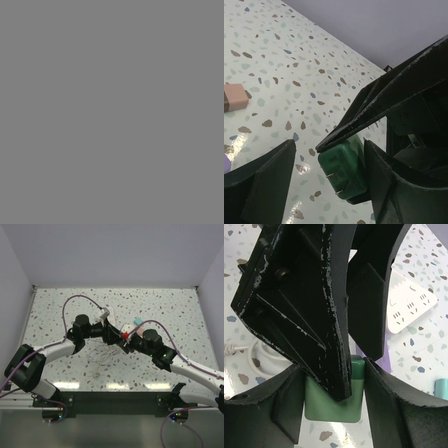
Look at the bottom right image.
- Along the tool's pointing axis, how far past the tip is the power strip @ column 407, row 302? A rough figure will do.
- 211 millimetres
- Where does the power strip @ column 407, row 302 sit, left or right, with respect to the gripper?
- right
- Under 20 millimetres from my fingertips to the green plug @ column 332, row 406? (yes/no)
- no
